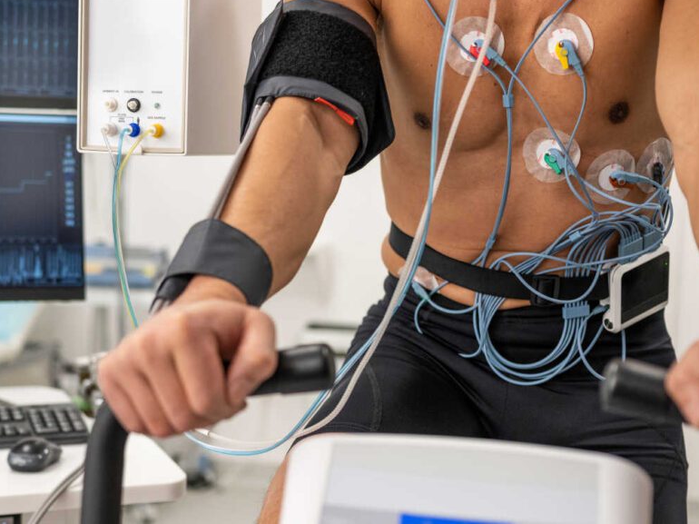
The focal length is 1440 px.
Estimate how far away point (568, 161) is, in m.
1.583
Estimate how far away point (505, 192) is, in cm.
160.5
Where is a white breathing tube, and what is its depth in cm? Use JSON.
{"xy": [418, 235], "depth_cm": 133.8}
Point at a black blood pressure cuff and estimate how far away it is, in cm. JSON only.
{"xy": [322, 69], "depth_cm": 146.7}
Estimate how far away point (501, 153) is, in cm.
163.1
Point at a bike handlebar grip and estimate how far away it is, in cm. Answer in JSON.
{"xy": [114, 436], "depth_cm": 114.6}
